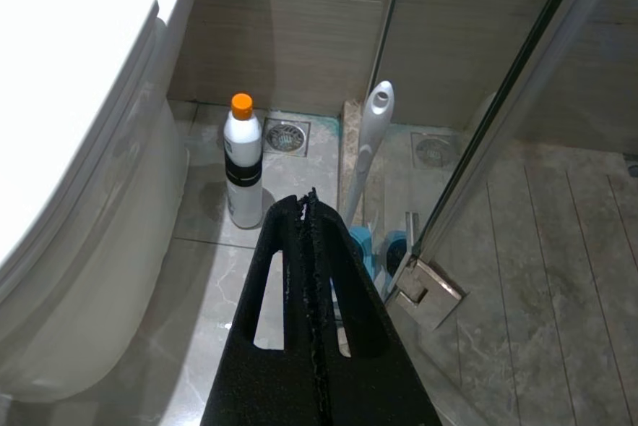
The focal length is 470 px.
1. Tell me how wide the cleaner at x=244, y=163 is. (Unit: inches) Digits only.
2.4
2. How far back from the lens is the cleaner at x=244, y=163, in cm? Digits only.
75.1
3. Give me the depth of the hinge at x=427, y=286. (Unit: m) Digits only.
0.472
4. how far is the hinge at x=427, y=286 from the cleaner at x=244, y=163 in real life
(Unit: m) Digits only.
0.376
